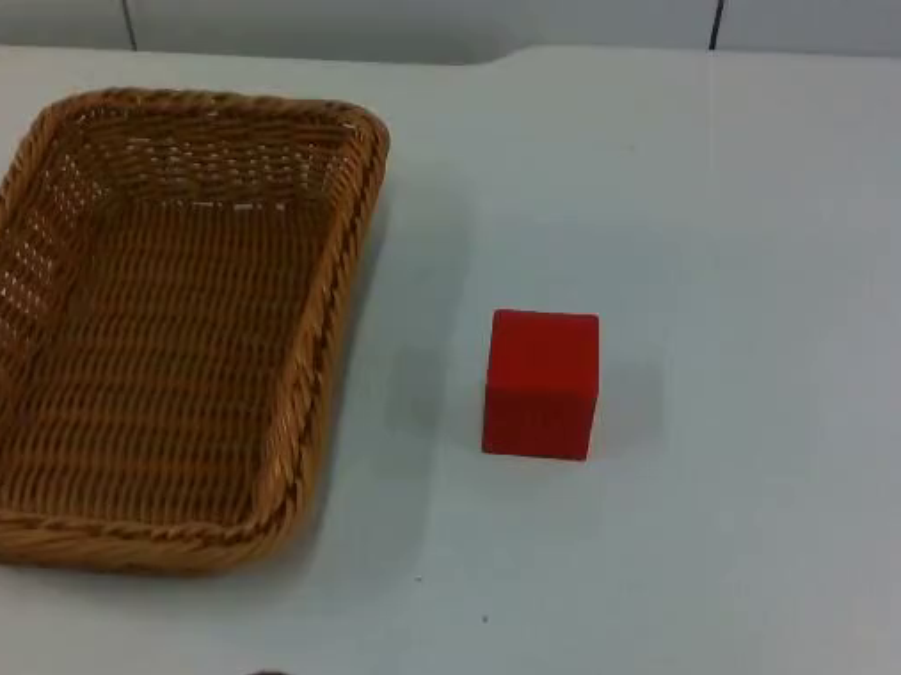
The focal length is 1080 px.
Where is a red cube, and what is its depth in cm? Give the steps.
Pixel: (544, 381)
Edges: (536, 458), (548, 313)
Apparent size = sqrt((548 - 536)**2 + (458 - 313)**2) = 145 px
True size ~ 6.8 cm
Distance = focal length * true size / apparent size = 1080 * 6.8 / 145 = 50.6 cm
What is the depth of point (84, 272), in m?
0.607
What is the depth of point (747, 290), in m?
0.578
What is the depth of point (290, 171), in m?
0.615
